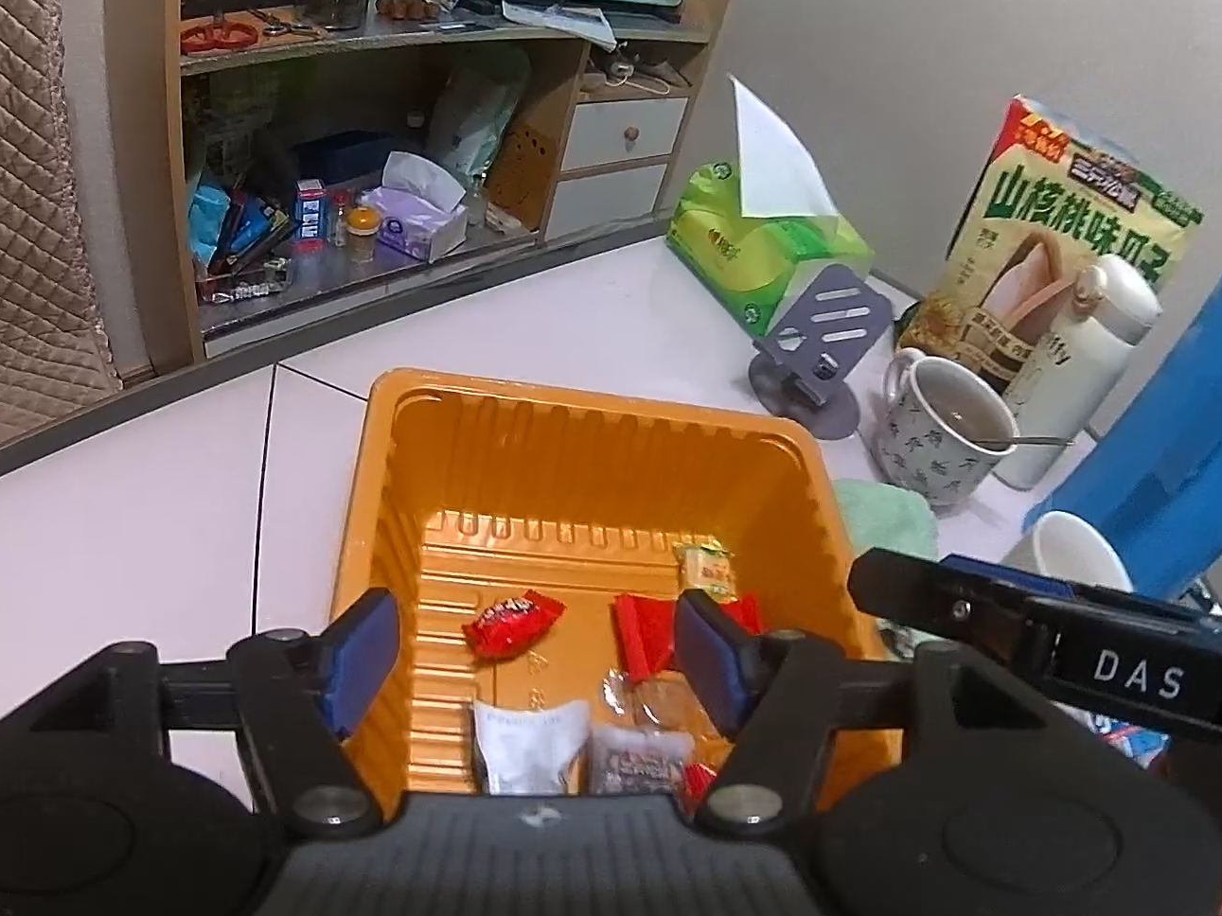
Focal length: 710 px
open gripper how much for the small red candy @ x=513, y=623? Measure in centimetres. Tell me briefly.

I'd put it at 2.4 cm.

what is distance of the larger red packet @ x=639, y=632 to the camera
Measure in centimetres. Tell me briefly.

Around 29.8 cm.

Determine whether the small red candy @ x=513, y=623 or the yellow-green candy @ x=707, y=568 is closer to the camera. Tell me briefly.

Should be the small red candy.

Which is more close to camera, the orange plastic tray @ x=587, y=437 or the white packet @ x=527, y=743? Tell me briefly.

The closer one is the white packet.

